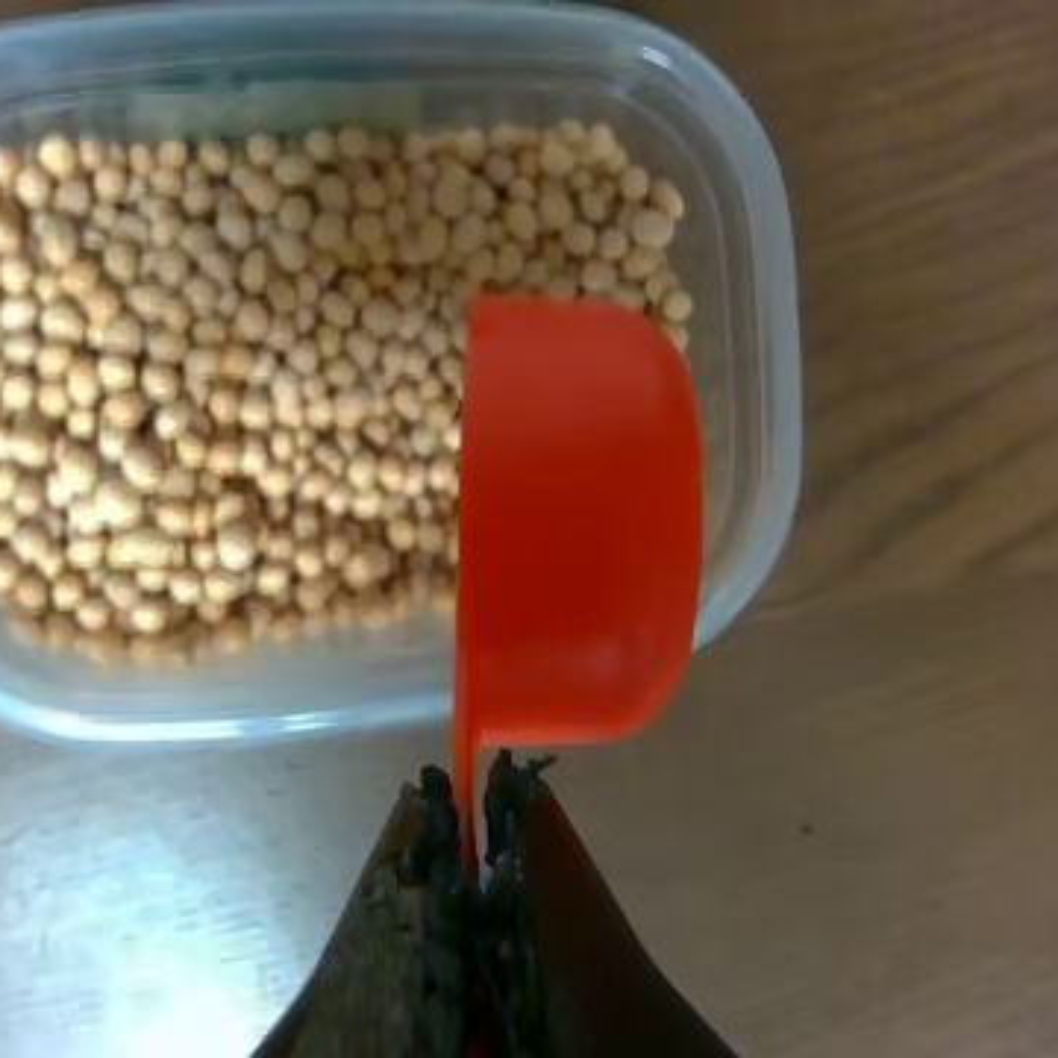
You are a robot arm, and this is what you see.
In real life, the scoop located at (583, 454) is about 4.9 centimetres long.
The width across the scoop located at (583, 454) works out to 2.6 centimetres.
